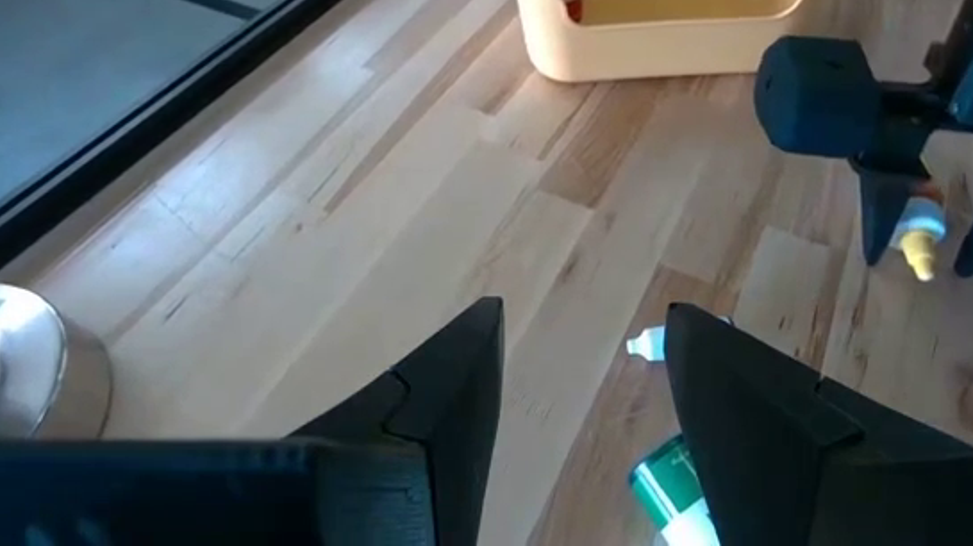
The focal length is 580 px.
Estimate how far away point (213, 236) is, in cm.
32.1
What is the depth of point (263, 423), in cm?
25.4
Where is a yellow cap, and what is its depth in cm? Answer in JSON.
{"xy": [918, 243], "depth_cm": 27.5}
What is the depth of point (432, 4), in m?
0.46
